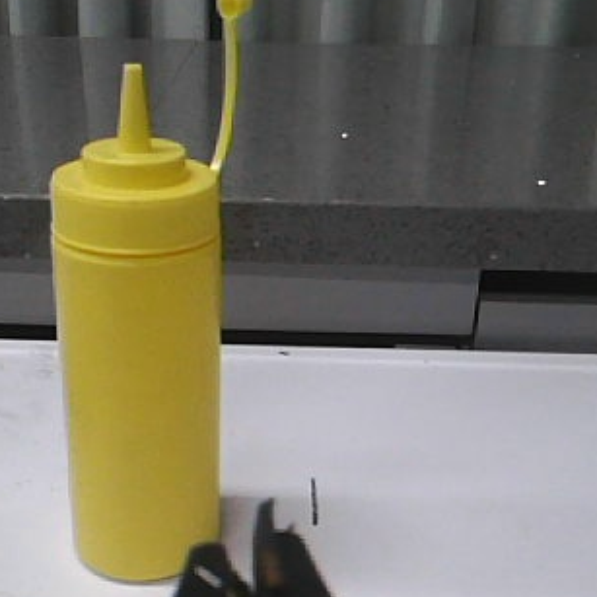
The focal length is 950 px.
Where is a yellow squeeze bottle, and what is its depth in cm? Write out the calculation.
Location: (135, 376)
Opposite edges: (53, 279), (222, 289)
Size in the image = √((222 − 53)² + (289 − 279)²) = 169 px
True size ≈ 6.2 cm
Distance from the camera = focal length × true size ÷ size in the image = 950 × 6.2 ÷ 169 = 34.9 cm
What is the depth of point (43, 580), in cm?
39.5
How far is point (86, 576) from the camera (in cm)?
39.8
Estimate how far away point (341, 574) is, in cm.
40.2
